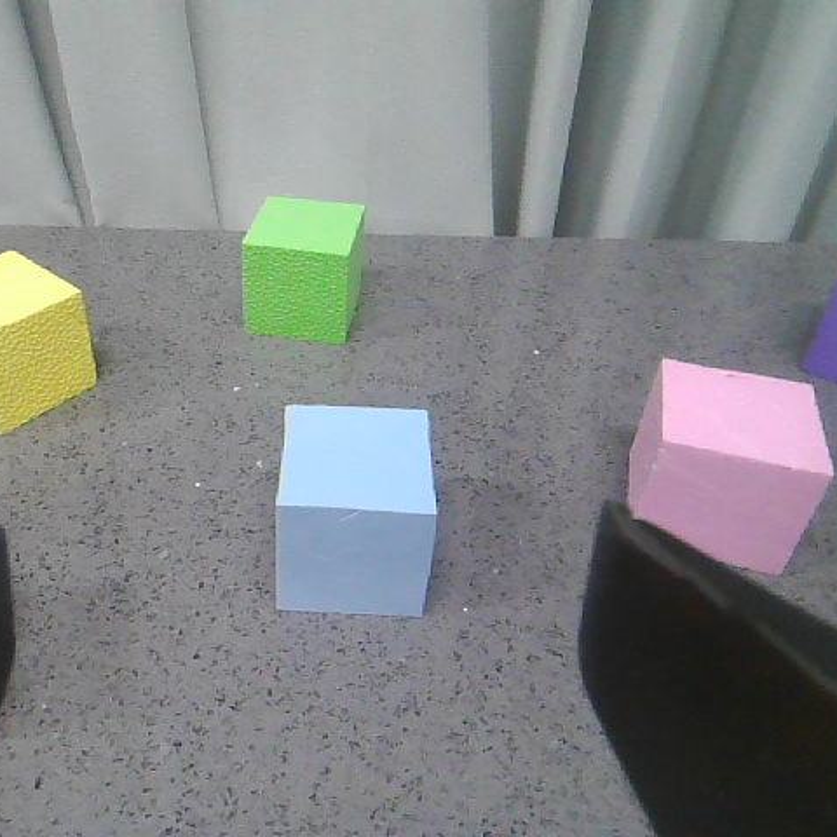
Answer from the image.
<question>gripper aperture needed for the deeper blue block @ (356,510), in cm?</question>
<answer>5.8</answer>
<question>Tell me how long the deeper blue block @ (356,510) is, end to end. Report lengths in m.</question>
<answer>0.083</answer>
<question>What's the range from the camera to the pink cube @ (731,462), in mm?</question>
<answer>339</answer>
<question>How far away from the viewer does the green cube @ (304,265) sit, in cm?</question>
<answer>47.1</answer>
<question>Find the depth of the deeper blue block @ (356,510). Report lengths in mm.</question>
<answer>312</answer>
